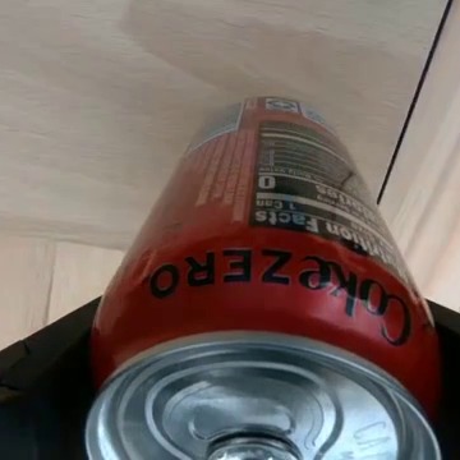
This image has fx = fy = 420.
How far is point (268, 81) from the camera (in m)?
0.165
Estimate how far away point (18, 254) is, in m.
0.240
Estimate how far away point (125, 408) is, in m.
0.071
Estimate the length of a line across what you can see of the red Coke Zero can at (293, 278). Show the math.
Real size ≈ 5.7 cm
Edge pixels: (113, 278), (412, 278)
Apparent size = 412 - 113 = 299 px
